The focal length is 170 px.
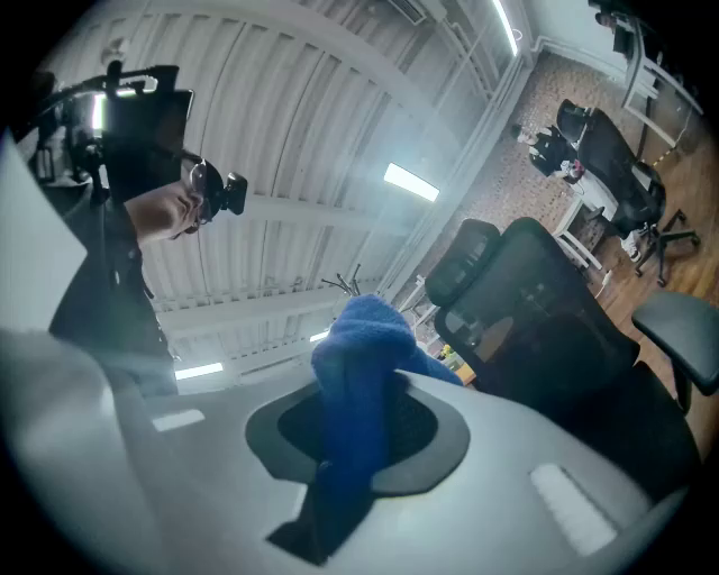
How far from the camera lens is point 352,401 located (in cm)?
7.4

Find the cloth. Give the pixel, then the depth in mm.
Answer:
[356, 370], 77 mm

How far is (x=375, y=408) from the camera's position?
0.247 feet

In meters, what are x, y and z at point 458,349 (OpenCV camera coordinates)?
(0.356, 0.235, 0.544)

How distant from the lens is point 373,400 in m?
0.076

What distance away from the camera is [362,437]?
70mm

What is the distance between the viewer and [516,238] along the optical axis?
0.384 metres

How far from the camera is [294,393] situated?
0.211ft

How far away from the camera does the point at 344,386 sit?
7.5cm

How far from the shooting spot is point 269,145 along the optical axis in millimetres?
1156
